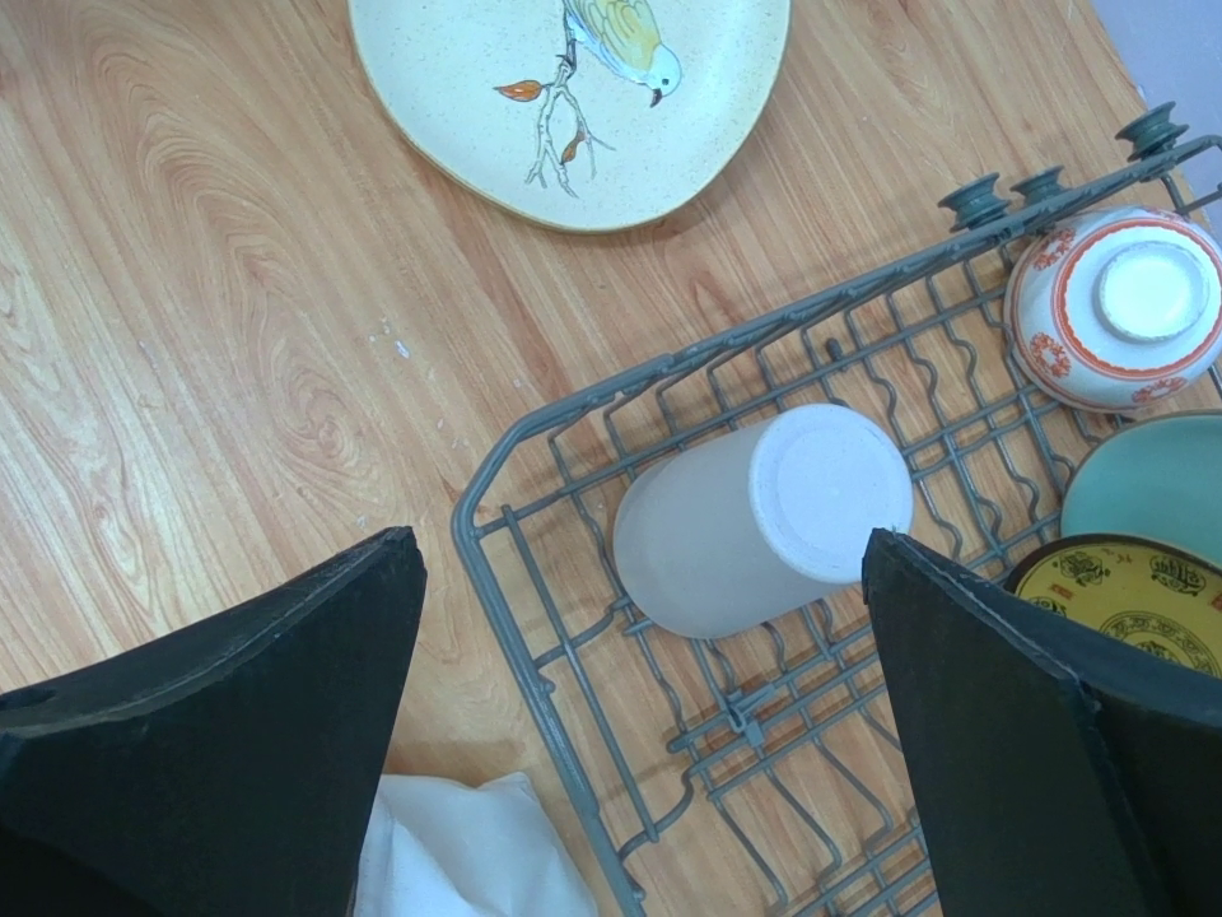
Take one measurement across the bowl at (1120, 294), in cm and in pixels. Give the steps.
Real size ≈ 10.5 cm
Edges: (1119, 208), (1119, 412)
Apparent size = 412 − 208 = 204 px
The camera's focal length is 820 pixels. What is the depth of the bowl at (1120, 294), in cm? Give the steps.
Depth = focal length × real size / apparent size = 820 × 10.5 / 204 = 42.2 cm
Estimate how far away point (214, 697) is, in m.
0.080
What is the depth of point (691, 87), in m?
0.418
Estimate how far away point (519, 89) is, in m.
0.394
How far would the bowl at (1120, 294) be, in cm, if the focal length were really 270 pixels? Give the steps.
Depth = focal length × real size / apparent size = 270 × 10.5 / 204 = 13.9 cm
